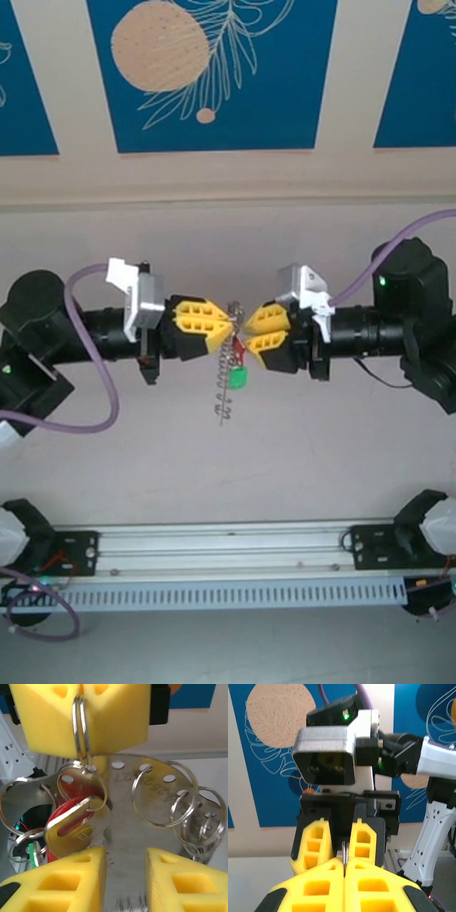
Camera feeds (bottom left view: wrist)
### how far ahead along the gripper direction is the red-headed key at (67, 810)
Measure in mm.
6 mm

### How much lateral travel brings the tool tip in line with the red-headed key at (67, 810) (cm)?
left: 2.3 cm

